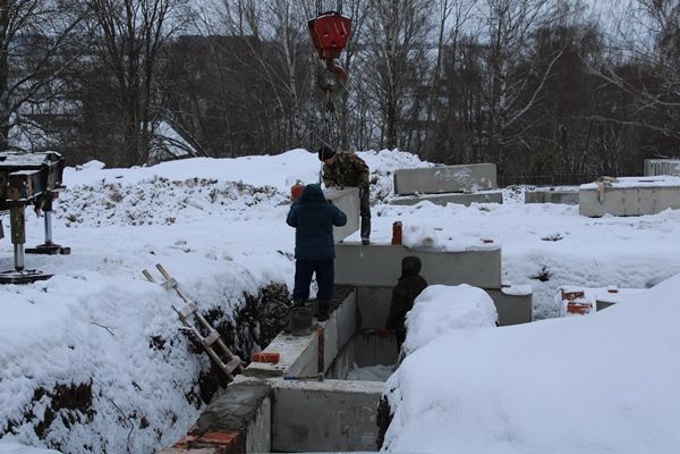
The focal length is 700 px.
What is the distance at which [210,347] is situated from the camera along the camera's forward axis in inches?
238

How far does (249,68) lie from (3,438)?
32.4m

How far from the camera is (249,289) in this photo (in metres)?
7.79

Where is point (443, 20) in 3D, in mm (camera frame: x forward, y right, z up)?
(34844, 5185, 10285)

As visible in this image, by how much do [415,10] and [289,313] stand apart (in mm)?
25677

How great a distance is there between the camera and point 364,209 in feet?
29.6

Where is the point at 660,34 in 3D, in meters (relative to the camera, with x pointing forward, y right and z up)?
(30.23, 13.89, 8.33)

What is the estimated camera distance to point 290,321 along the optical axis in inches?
269

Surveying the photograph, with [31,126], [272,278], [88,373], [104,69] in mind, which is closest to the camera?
[88,373]

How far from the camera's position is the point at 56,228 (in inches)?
529

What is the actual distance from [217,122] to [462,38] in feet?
45.9

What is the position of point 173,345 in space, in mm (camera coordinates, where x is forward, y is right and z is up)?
(5922, -1411, -1006)

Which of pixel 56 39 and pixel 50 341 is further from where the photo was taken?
pixel 56 39

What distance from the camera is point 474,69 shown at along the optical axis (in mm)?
36531

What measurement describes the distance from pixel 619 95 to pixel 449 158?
31.8 ft

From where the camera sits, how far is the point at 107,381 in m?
4.93

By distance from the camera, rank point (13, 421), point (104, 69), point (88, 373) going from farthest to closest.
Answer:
point (104, 69) > point (88, 373) > point (13, 421)

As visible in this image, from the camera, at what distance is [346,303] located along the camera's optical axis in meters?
8.41

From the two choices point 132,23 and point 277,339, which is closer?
point 277,339

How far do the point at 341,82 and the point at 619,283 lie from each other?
4.60 metres

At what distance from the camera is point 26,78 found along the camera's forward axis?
24.6 meters

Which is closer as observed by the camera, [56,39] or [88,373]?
[88,373]

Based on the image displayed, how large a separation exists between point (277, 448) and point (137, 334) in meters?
1.43
